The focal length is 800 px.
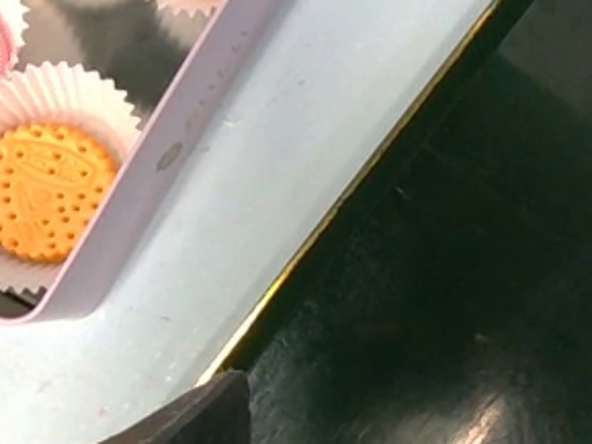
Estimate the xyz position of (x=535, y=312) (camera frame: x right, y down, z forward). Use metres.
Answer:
(0.088, 0.033, 0.285)

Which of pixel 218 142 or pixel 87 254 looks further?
pixel 218 142

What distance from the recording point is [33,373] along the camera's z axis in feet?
0.983

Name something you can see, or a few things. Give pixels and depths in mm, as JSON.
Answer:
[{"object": "pink rectangular tin", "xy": [183, 121], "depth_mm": 278}, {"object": "glossy dark green tray", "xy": [457, 316], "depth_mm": 287}]

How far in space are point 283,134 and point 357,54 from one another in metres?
0.040

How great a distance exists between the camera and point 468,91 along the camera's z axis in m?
0.295

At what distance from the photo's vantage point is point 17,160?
0.293 meters

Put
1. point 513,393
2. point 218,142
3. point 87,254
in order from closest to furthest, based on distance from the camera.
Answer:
point 87,254
point 513,393
point 218,142

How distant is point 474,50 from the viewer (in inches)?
11.15

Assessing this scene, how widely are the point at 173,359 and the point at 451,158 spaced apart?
124 mm

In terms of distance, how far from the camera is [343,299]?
29.1cm

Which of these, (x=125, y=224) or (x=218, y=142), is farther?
(x=218, y=142)

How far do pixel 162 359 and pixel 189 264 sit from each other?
3.5 cm

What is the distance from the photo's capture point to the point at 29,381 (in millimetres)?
299

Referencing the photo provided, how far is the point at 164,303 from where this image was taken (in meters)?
0.299

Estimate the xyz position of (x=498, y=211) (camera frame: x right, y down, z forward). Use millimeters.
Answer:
(74, -4, 290)

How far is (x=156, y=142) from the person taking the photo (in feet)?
0.872
